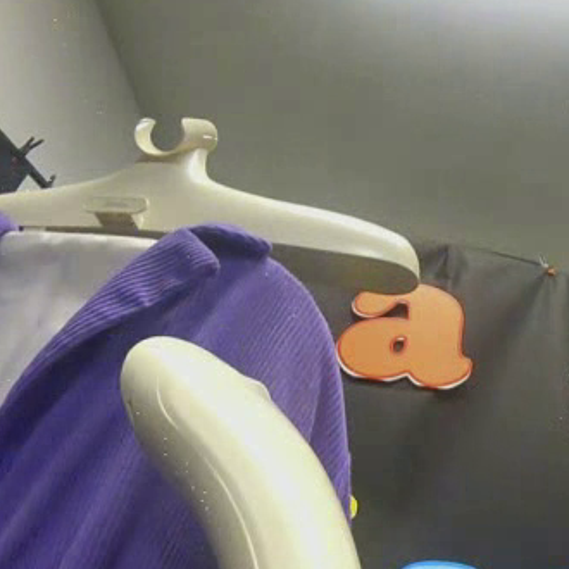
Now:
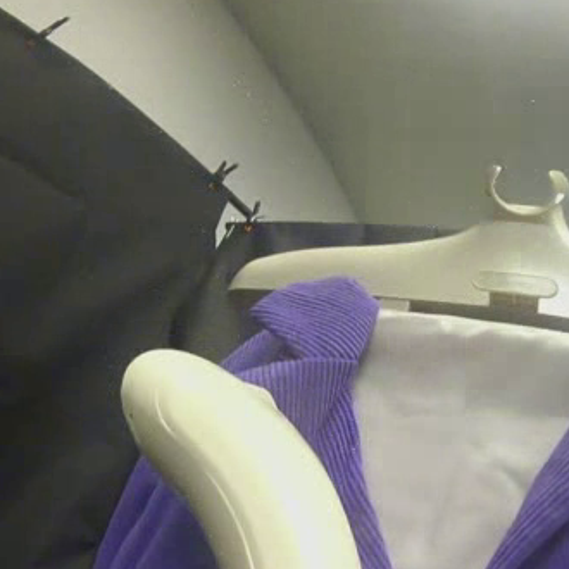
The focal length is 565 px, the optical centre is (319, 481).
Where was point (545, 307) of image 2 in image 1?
[141, 223]
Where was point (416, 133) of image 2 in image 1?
[241, 119]
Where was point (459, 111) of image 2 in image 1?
[287, 99]
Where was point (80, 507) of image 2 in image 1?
out of view
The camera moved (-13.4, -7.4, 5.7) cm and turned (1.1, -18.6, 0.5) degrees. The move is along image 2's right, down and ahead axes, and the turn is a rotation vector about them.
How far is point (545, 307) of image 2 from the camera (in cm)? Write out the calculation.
Match in image 1: (141, 223)
Lens distortion: too large to triangulate
Estimated depth: about 28.1 cm
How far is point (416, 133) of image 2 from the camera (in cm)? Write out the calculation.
Match in image 1: (241, 119)
Lens distortion: too large to triangulate
Estimated depth: about 228.1 cm
